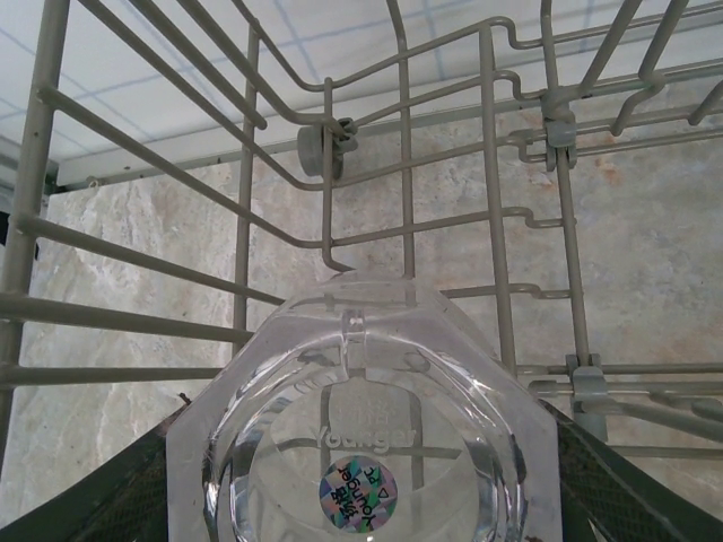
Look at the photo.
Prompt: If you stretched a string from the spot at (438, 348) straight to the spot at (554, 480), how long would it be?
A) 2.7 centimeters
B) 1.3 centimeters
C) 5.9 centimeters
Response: A

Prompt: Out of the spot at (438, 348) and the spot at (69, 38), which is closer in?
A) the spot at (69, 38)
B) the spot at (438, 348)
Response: B

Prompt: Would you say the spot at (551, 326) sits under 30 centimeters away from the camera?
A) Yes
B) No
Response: A

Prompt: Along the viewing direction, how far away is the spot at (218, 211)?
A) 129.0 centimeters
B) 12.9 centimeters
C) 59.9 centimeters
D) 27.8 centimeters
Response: D

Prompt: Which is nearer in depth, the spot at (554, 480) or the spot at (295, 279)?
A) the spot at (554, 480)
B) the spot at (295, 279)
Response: A

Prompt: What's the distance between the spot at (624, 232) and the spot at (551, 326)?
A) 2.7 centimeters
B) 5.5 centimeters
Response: B

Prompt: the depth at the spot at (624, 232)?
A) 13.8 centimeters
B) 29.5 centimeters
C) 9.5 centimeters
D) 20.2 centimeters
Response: D

